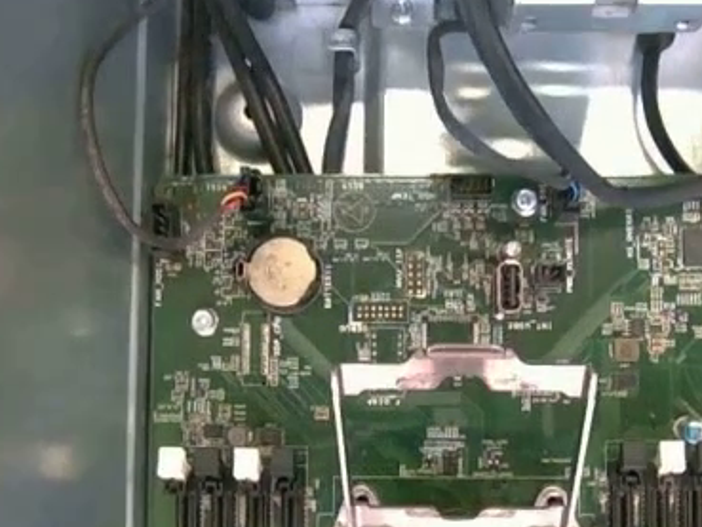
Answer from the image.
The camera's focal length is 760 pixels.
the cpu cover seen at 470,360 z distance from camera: 21.2cm.
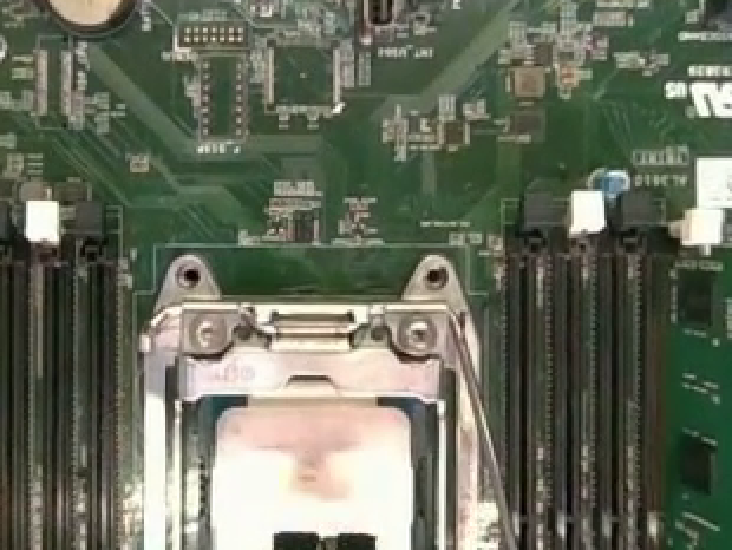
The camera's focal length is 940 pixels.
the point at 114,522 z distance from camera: 21.1cm.
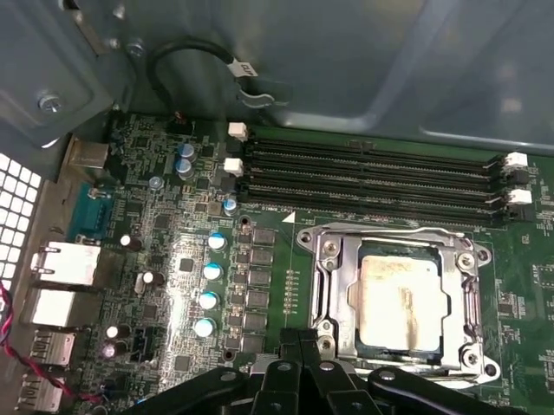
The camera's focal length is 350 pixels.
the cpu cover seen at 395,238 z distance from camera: 17.7cm.
